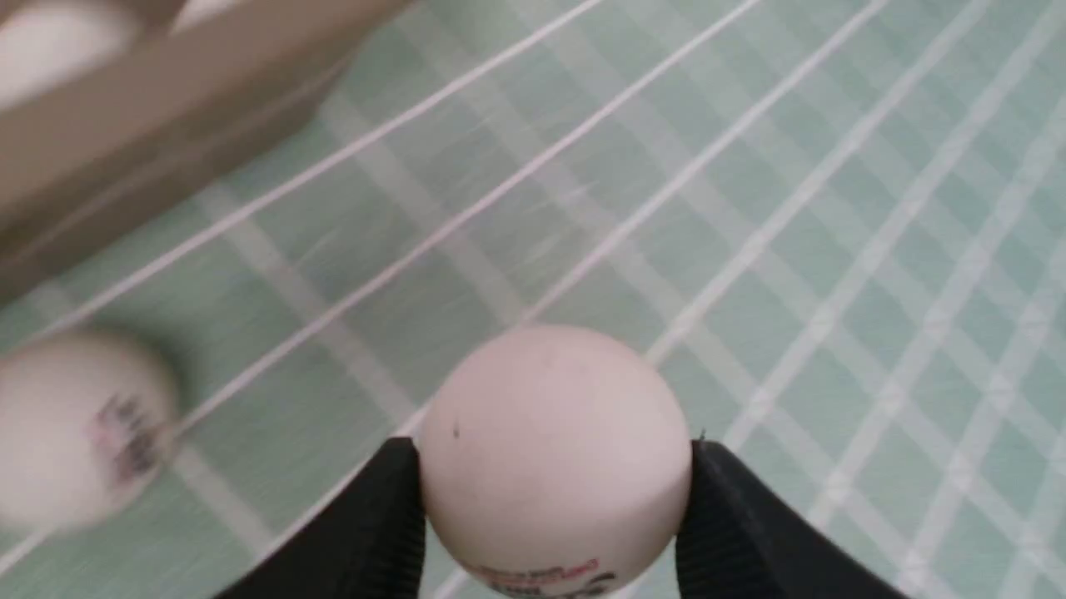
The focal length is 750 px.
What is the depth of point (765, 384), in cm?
24.5
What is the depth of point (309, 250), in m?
0.20
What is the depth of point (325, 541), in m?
0.09
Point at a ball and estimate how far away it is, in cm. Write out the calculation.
Location: (556, 443)
Edges: (420, 461), (690, 461)
Size in pixels = 690 - 420 = 270 px
True size ≈ 3.9 cm
Depth = focal length × true size / size in pixels = 750 × 3.9 / 270 = 10.8 cm
